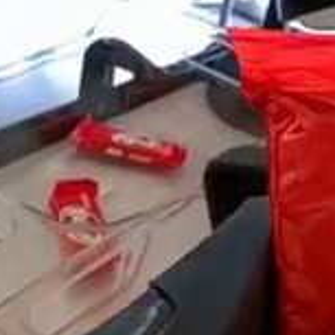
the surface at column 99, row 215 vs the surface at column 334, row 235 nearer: The surface at column 334, row 235
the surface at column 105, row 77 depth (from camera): 65cm
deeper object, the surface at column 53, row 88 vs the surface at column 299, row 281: The surface at column 53, row 88
